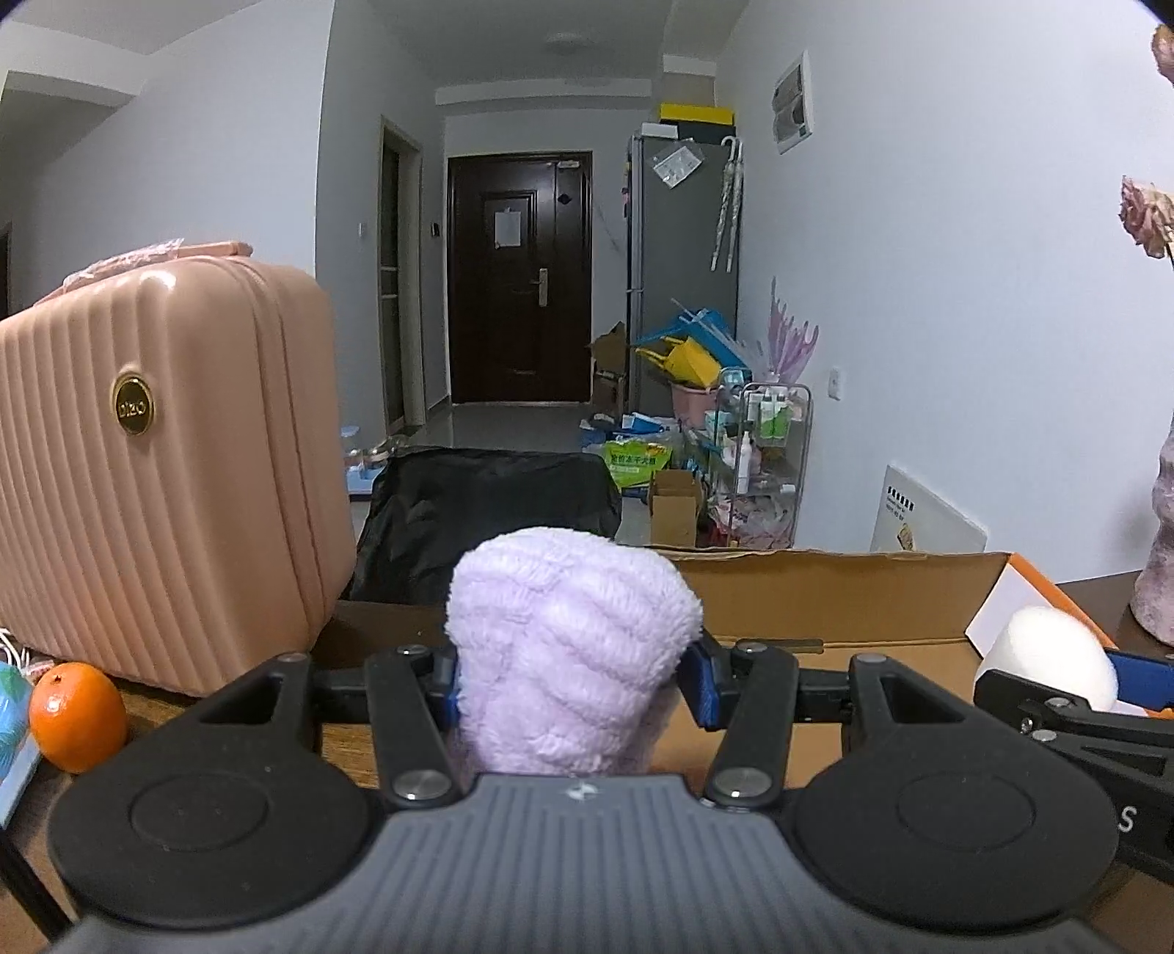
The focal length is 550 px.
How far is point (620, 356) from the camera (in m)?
4.005
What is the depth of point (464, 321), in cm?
434.1
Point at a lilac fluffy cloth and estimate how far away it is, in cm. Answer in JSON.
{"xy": [568, 652], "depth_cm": 10.1}
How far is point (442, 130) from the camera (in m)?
3.686
